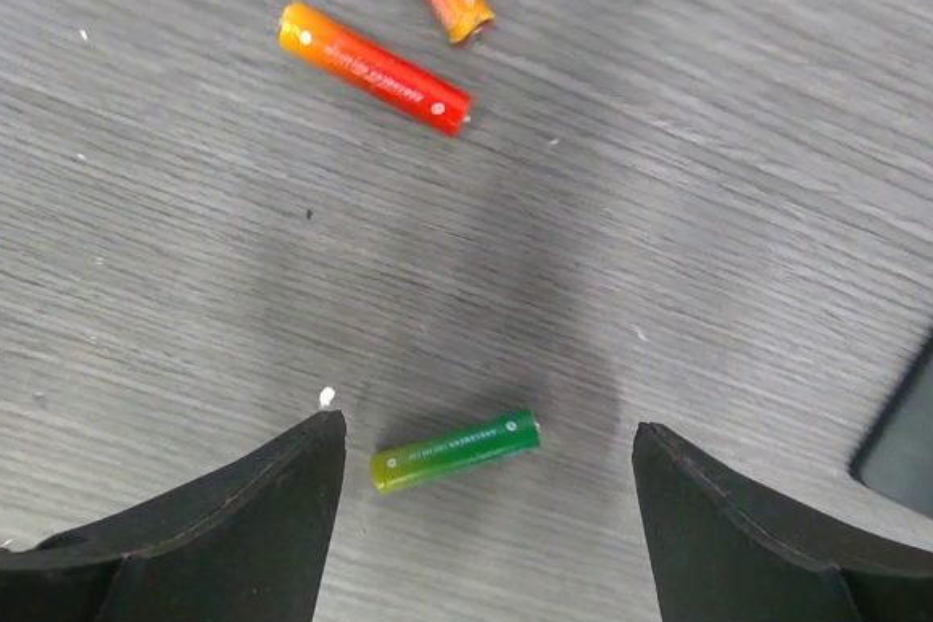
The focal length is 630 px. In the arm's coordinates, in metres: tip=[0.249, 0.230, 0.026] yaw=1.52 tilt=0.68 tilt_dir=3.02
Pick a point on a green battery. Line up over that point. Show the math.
Green battery: pixel (402, 468)
Spot straight below the gripper: (485, 423)
Error right in the picture: about -0.021 m
Error up in the picture: about -0.011 m
Picture right, in the arm's axes = (cos(yaw), sin(yaw)) = (cos(1.52), sin(1.52)) = (0.051, 0.999)
Picture up, in the arm's axes = (-sin(yaw), cos(yaw)) = (-0.999, 0.051)
Move = error right * picture right + error up * picture up = -0.021 * (0.051, 0.999) + (-0.011) * (-0.999, 0.051) = (0.010, -0.022) m
Target = tip + move = (0.249, 0.230) + (0.010, -0.022) = (0.259, 0.208) m
Distance to move = sqrt(0.010^2 + (-0.022)^2) = 0.024 m
Lined up before moving (within 0.02 m)? 0.024 >= 0.02, so no
